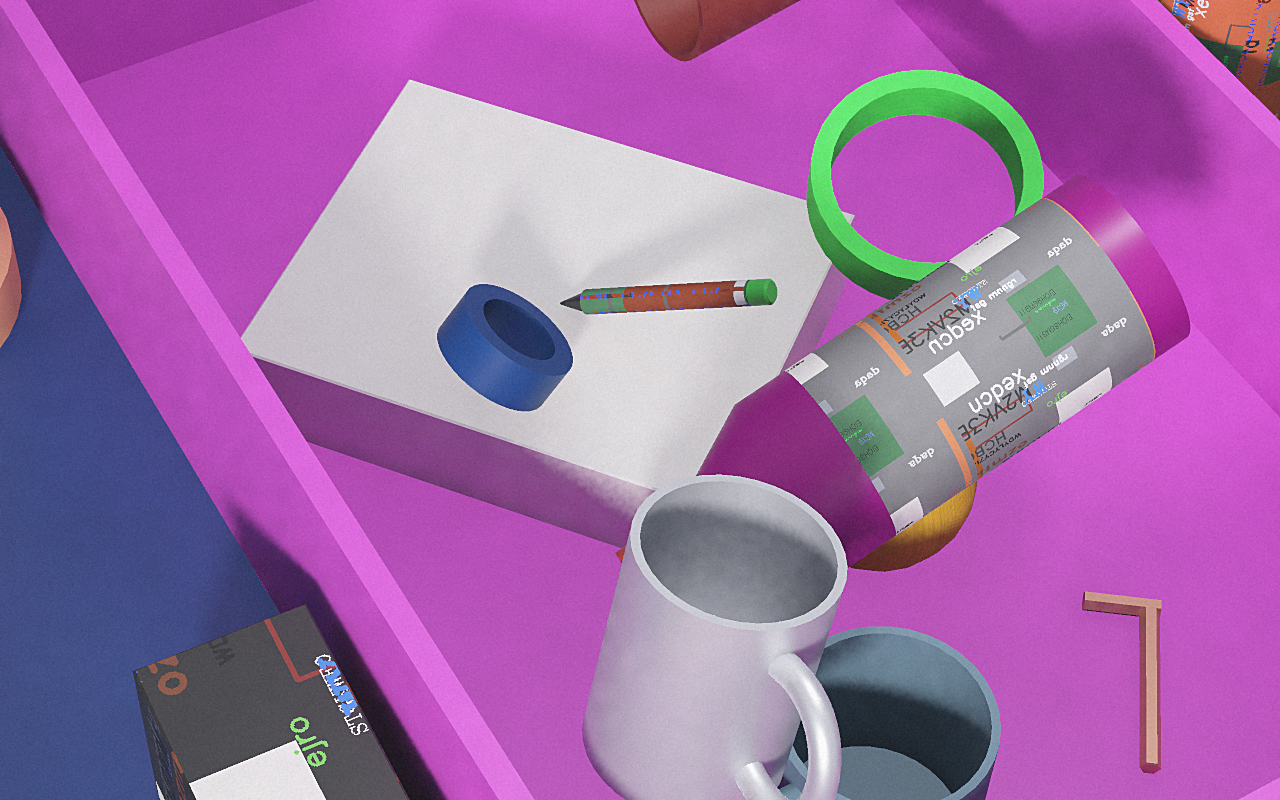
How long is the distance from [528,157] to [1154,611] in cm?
31.1

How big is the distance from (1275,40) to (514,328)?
0.323m

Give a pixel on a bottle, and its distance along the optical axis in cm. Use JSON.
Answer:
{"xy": [960, 369], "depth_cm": 90.2}

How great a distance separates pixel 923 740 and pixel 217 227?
0.380 m

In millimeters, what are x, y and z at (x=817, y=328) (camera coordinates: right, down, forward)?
(72, -29, 1080)

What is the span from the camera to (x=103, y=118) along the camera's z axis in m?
1.162

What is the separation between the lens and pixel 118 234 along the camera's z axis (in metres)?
1.002

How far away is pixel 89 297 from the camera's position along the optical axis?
110.2 centimetres

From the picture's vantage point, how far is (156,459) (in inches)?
41.33

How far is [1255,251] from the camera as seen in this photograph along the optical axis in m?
1.048

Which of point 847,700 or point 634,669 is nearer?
point 634,669

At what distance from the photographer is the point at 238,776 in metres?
0.868

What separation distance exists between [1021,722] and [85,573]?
35.5 cm

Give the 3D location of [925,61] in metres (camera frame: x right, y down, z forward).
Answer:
(0.128, -0.152, 1.202)

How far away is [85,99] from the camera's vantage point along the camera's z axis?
3.295 feet

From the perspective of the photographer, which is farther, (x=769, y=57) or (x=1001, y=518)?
(x=769, y=57)

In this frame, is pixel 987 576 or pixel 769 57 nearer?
pixel 987 576

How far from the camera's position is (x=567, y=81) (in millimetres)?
1187
